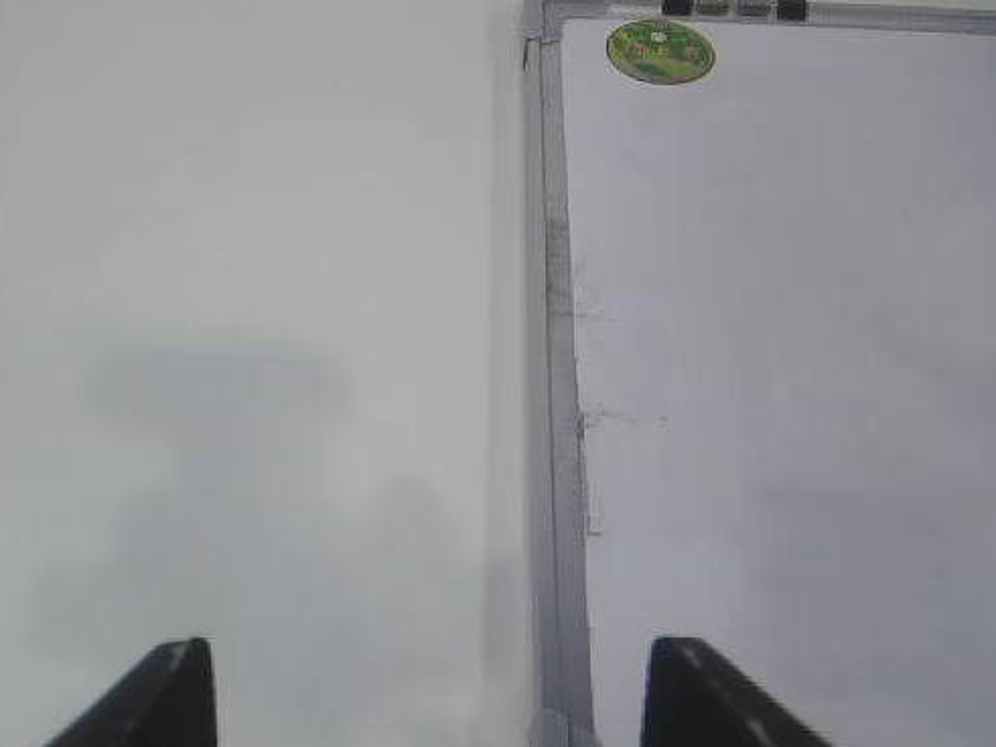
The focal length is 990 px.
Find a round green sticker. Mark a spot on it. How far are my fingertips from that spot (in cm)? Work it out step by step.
Where the fingertips would meet: pixel (429, 710), depth: about 12.0 cm
Round green sticker: pixel (664, 53), depth: about 46.9 cm
Forward = object depth - fingertip depth = 46.9 - 12.0 = 34.9 cm
Right of the fingertips: about 11.6 cm
Down from the fingertips: about -21.5 cm
Distance = sqrt(forward^2 + right^2 + down^2) = sqrt(34.9^2 + 11.6^2 + (-21.5)^2) = 42.6 cm
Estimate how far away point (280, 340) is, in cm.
37.2
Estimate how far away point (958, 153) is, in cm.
43.2
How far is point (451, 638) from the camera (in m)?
0.303
